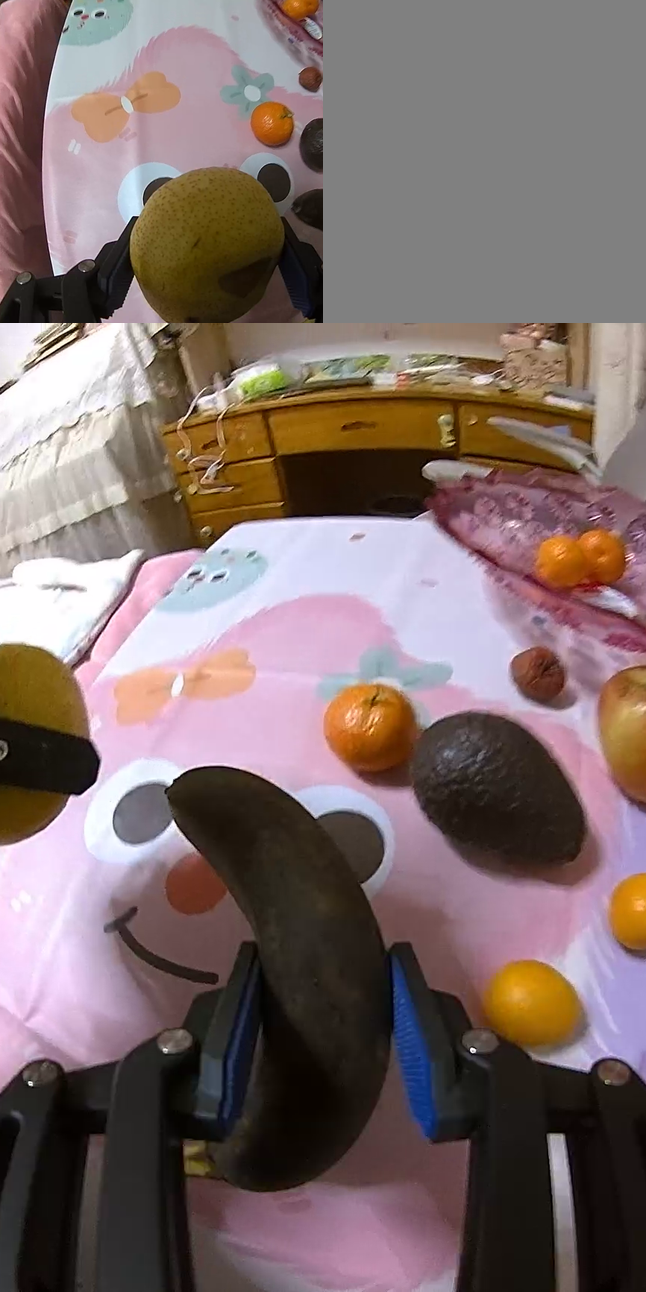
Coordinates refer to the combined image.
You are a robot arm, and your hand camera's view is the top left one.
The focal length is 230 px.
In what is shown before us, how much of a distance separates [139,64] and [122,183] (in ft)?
0.42

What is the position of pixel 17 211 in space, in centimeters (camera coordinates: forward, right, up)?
(36.4, -27.6, -9.1)

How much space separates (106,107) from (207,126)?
103 millimetres

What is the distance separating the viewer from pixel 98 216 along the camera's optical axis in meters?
0.20

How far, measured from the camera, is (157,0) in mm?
266

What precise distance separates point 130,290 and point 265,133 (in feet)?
0.63

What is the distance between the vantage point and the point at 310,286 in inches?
2.22

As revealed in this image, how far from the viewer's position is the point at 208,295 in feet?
0.22

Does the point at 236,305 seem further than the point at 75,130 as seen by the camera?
No

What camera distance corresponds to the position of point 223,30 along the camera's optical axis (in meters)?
0.26

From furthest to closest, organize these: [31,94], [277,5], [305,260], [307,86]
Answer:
[31,94] → [307,86] → [277,5] → [305,260]

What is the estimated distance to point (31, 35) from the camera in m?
0.41

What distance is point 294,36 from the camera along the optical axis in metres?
0.23

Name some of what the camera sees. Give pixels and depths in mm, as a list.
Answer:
- bench [10,158]: 371 mm
- pear [207,253]: 66 mm
- cartoon-print cloth [151,66]: 237 mm

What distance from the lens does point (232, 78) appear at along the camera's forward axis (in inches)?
9.43

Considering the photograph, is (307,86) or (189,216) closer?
(189,216)

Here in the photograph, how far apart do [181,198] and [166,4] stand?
29.6 centimetres

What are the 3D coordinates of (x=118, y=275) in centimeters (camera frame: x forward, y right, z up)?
(7.8, -1.7, -4.2)
